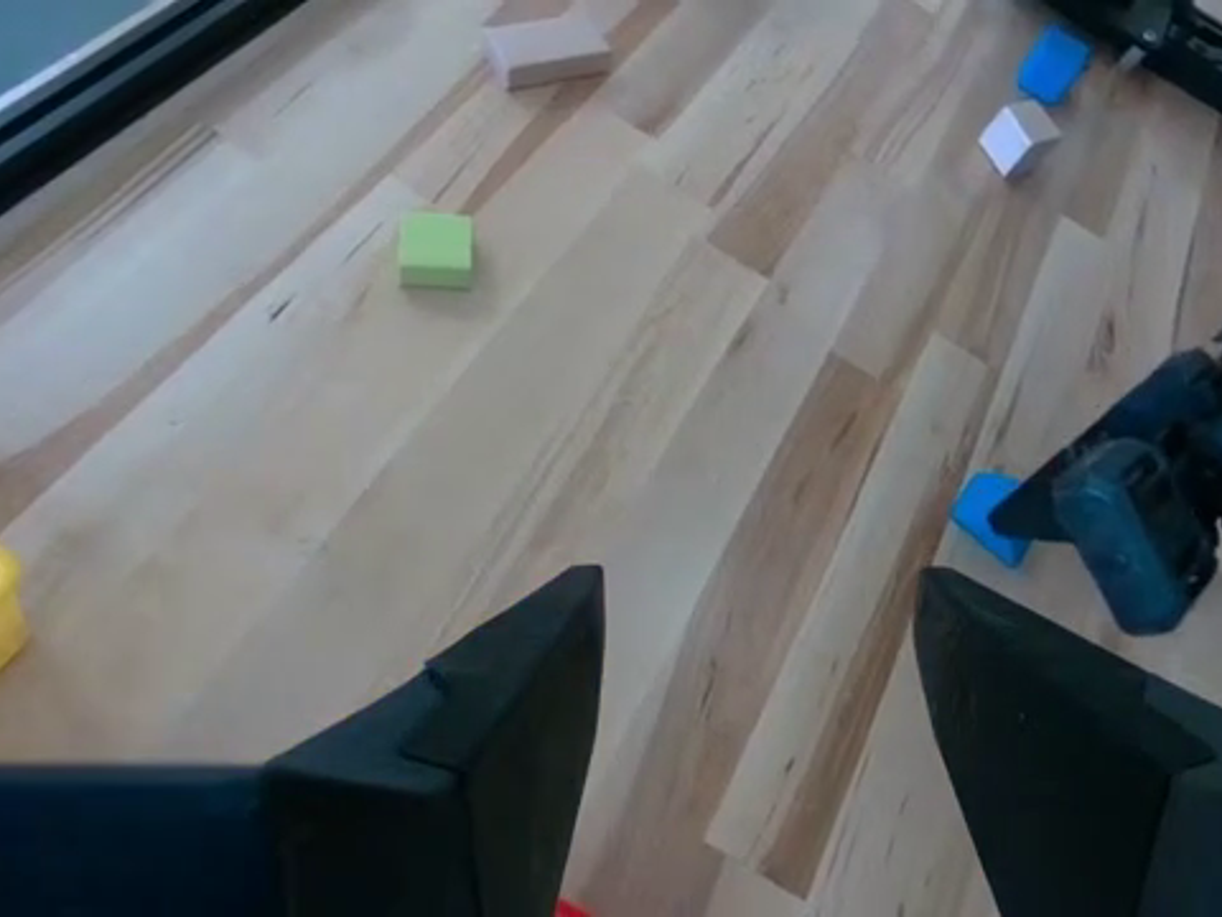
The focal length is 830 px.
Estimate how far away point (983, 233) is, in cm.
48.7
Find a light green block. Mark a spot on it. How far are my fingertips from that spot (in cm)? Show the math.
Where the fingertips would meet: pixel (775, 610), depth ≈ 11.0 cm
Light green block: pixel (434, 233), depth ≈ 36.4 cm
Ahead = object depth − fingertip depth = 36.4 − 11.0 = 25.4 cm
Right of the fingertips ≈ -12.7 cm
Down from the fingertips ≈ -12.2 cm
Total distance = √(ahead² + right² + down²) = √(25.4² + (-12.7)² + (-12.2)²) = 30.9 cm
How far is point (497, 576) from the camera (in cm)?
32.6
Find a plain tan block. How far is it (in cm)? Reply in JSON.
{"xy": [553, 49], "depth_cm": 44.4}
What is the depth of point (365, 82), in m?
0.406
